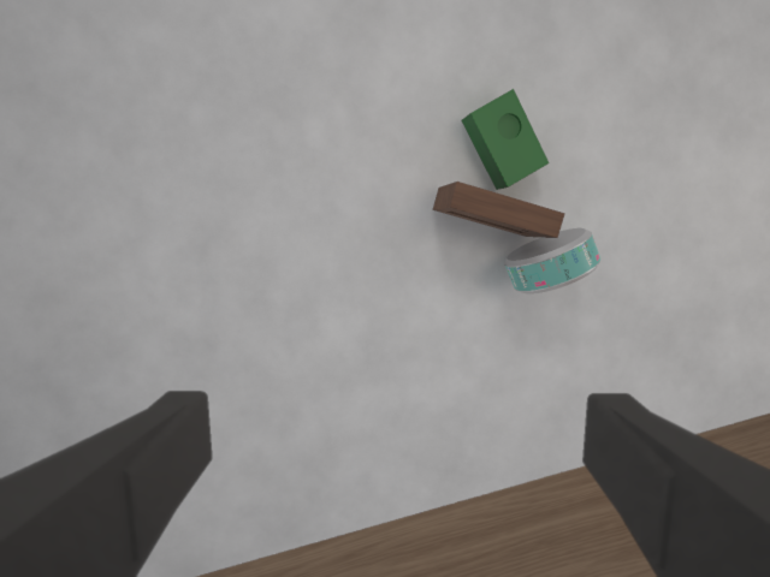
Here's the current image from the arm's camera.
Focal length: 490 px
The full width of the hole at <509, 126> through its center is 24 mm.
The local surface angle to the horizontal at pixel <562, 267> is 14°.
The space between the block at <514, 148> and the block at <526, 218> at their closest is 14 mm.
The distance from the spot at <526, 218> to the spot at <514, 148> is 77 mm.
